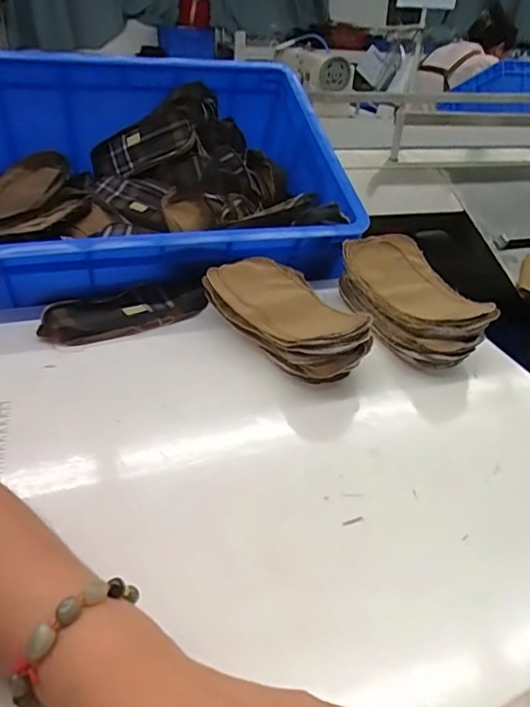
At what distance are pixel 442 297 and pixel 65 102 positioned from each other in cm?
59.9

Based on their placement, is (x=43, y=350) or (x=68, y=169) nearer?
(x=43, y=350)

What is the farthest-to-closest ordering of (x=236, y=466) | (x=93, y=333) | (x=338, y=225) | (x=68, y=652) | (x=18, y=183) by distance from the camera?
1. (x=18, y=183)
2. (x=338, y=225)
3. (x=93, y=333)
4. (x=236, y=466)
5. (x=68, y=652)

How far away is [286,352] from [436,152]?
0.807m

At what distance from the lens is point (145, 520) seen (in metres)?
0.447

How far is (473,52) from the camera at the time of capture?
217.0 cm

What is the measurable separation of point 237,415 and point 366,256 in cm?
27.3

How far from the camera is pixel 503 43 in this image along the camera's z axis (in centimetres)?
221.6

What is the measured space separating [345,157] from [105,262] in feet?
2.121

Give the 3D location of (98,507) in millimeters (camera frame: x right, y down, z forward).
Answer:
(-141, 130, 435)

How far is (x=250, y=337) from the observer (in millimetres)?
528

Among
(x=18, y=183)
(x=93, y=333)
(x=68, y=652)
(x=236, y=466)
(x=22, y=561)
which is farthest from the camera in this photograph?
(x=18, y=183)

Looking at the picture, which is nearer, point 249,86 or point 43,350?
point 43,350

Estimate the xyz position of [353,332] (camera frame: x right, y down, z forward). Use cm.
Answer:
(7.9, -1.9, 45.8)

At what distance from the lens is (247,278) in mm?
563

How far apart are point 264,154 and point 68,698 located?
0.786m

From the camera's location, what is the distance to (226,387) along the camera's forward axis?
47.3cm

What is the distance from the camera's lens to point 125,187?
76.5cm

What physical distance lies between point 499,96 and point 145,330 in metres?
1.541

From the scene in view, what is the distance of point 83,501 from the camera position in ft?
1.414

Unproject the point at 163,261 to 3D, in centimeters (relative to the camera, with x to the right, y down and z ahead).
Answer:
(-11.7, -10.7, 59.5)

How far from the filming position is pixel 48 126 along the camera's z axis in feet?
2.587

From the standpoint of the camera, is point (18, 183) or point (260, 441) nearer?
point (260, 441)
